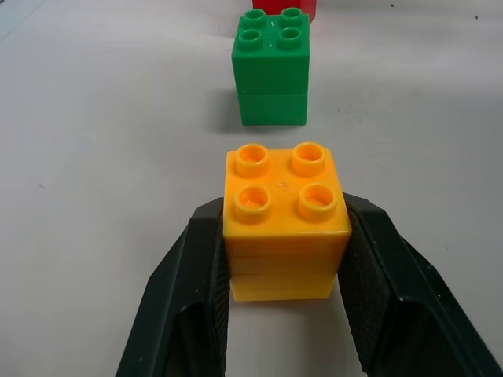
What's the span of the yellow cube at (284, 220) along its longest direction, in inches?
Somewhere around 1.8 inches.

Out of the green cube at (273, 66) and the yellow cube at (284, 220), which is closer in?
Should be the yellow cube.

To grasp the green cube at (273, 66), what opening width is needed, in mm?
About 30 millimeters, judging by the image.

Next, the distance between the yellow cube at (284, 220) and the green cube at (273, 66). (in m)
That's roughly 0.074 meters.

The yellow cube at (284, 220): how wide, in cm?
roughly 3.1 centimeters

